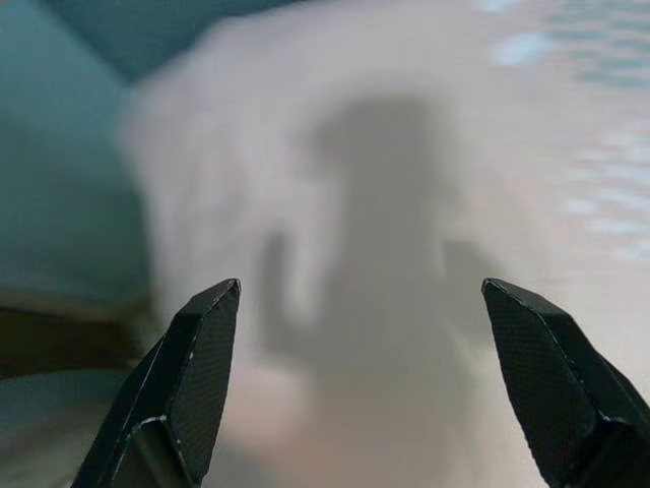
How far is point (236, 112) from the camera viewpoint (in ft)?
0.819

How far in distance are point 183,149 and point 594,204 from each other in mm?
244

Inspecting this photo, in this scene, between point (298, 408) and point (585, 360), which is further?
point (298, 408)

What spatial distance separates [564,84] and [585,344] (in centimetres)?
14.7

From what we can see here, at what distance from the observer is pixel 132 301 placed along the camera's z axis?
910 mm

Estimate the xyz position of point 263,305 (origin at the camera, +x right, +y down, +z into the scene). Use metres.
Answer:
(-0.033, 0.036, 0.213)

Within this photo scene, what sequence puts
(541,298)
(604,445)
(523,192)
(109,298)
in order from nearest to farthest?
1. (604,445)
2. (541,298)
3. (523,192)
4. (109,298)

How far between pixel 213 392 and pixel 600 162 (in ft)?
0.557

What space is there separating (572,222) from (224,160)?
190mm

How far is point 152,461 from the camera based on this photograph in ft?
0.222

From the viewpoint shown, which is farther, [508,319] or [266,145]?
[266,145]

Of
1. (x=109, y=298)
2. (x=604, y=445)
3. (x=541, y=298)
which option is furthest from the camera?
(x=109, y=298)

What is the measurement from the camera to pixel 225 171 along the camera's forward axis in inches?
9.99

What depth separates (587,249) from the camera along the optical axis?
6.30 inches

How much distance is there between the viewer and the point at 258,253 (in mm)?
227

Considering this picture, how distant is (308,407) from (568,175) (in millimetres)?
150

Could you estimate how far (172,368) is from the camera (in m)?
0.074

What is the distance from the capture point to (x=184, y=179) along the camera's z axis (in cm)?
27.9

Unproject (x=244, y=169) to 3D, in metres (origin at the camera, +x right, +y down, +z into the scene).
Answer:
(-0.048, -0.039, 0.242)

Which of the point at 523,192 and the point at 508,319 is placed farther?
the point at 523,192

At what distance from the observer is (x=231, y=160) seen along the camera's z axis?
251mm

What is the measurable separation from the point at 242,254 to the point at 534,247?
5.81 inches

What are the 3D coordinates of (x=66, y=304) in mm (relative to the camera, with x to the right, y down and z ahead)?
(-542, 142, 851)
